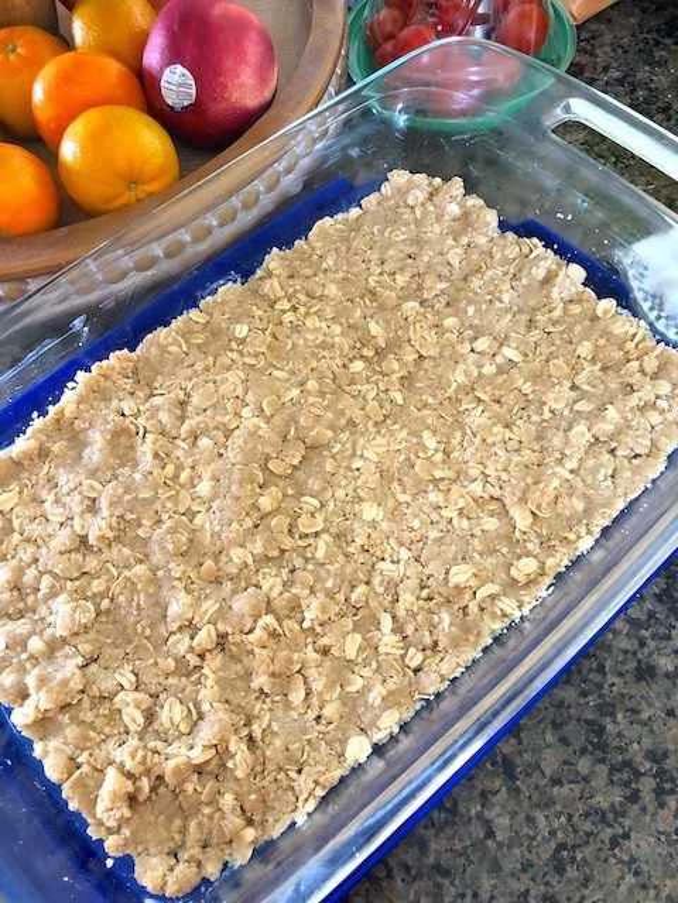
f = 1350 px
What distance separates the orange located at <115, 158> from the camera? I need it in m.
approx. 0.676 m
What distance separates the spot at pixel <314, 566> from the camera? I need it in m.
approx. 0.630 m
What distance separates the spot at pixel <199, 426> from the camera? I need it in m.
approx. 0.662 m
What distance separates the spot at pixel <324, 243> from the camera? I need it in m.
approx. 0.723 m
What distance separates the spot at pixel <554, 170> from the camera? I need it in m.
approx. 0.744 m
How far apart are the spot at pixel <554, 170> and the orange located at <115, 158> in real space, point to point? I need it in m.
approx. 0.241 m
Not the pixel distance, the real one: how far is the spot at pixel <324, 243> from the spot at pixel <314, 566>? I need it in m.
approx. 0.191 m
